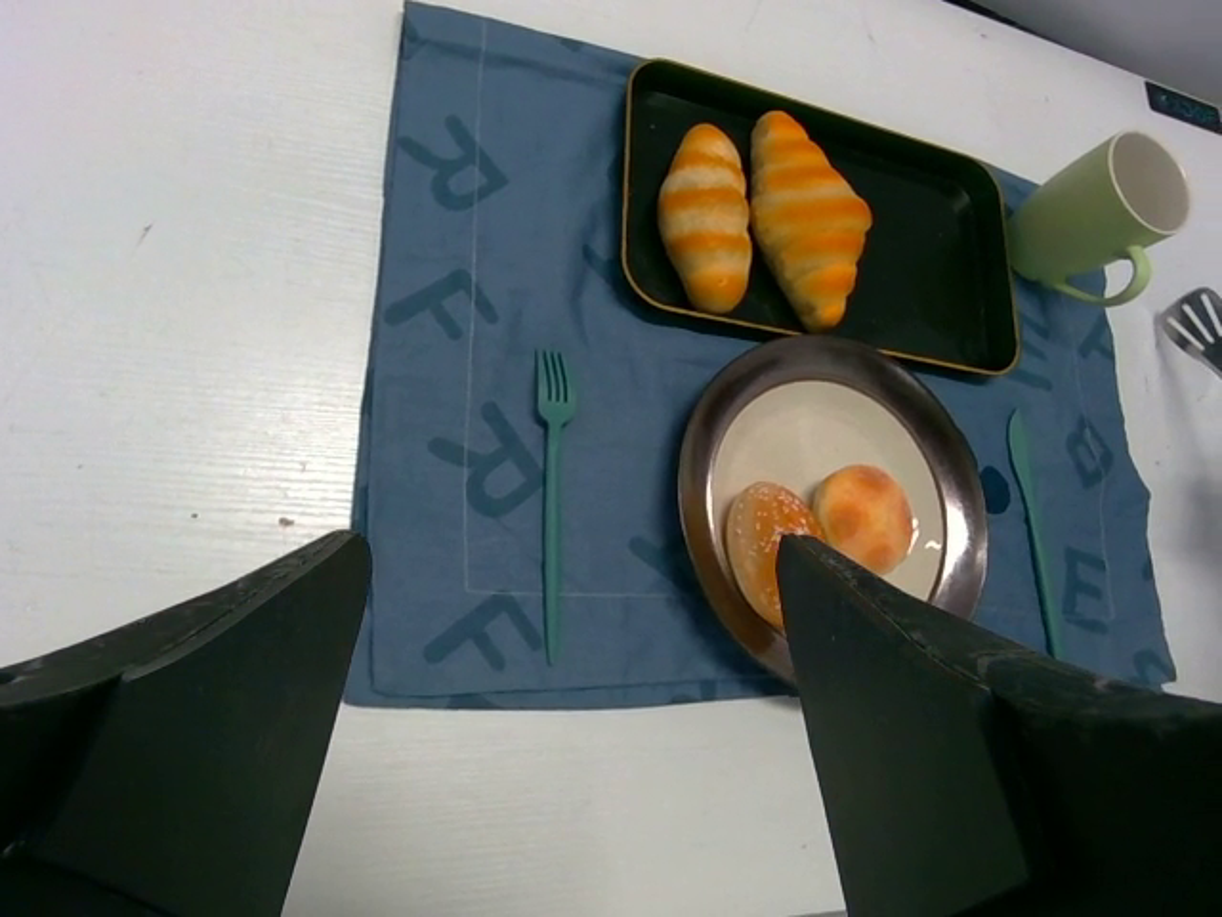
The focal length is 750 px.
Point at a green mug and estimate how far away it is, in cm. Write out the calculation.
Position in the image: (1117, 199)
Edges: (1047, 183), (1150, 245)
Apparent size = sqrt((1150 - 1047)^2 + (245 - 183)^2) = 120 px
Actual size: about 8.4 cm
Depth = focal length * actual size / apparent size = 750 * 8.4 / 120 = 52.5 cm
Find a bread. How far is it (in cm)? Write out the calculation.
Position in the image: (701, 201)
Edges: (659, 223), (746, 215)
Apparent size = sqrt((746 - 659)^2 + (223 - 215)^2) = 87 px
Actual size: about 5.5 cm
Depth = focal length * actual size / apparent size = 750 * 5.5 / 87 = 47.4 cm
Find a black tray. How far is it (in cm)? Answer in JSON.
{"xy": [930, 300], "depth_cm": 55.2}
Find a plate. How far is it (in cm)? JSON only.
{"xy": [808, 405], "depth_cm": 48.0}
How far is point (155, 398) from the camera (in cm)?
36.9
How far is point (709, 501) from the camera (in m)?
0.438
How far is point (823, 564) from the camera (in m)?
0.126
